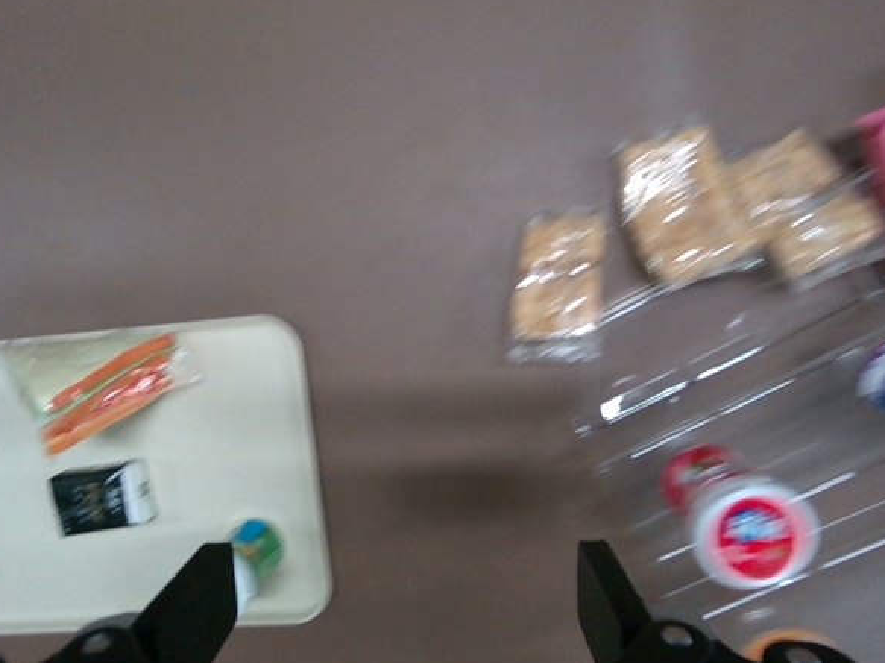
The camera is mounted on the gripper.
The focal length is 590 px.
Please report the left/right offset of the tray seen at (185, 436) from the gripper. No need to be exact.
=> left 219 millimeters
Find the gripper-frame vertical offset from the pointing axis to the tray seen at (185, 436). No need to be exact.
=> down 68 millimeters
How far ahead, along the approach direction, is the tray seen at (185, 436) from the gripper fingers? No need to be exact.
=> about 342 millimeters
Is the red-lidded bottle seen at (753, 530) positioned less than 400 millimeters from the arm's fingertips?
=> yes
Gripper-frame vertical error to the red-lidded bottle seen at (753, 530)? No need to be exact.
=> down 57 millimeters
